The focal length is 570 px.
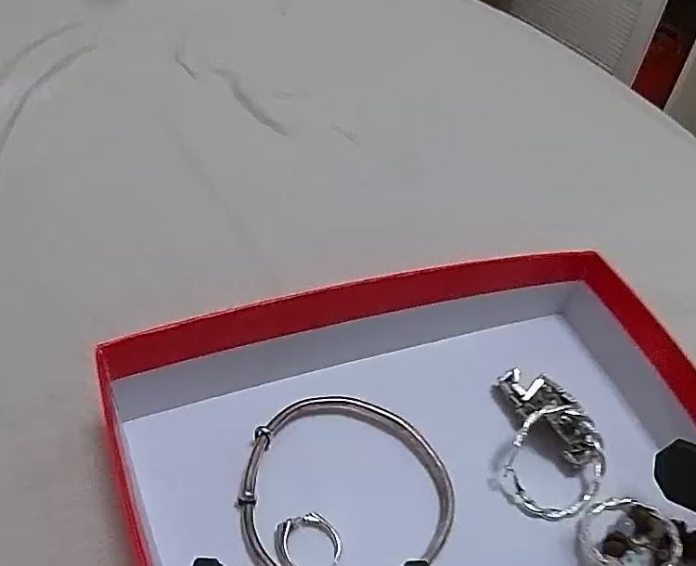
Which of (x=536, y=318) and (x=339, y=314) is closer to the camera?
(x=339, y=314)

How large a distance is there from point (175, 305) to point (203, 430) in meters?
0.063

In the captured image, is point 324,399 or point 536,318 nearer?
point 324,399

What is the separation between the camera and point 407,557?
0.158 metres

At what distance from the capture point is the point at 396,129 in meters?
0.379

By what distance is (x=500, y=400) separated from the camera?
21.0 centimetres

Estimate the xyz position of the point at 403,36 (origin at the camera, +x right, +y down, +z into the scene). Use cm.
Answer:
(6.0, -26.6, 57.0)

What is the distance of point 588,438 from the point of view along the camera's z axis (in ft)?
0.634

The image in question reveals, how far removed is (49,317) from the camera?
0.678ft

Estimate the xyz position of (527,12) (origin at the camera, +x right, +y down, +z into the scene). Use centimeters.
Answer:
(50.5, -79.8, 145.7)

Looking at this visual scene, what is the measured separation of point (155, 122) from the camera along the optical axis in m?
0.337

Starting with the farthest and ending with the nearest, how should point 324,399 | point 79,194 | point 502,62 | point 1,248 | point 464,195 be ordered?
point 502,62 > point 464,195 > point 79,194 > point 1,248 > point 324,399

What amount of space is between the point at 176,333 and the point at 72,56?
38.1 centimetres

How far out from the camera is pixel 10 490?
150mm

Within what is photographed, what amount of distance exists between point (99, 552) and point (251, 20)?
1.712ft

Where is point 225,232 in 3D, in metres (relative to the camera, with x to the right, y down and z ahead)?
(-0.055, -0.025, 0.262)

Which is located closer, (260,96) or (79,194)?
(79,194)

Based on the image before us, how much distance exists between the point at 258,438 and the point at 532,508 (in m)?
0.095

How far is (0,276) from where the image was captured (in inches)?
8.62

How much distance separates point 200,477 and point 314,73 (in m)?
0.354

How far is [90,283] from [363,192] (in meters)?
0.150

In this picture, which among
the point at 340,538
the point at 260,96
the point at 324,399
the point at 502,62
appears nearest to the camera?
the point at 340,538

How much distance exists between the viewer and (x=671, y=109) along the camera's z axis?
1.250m
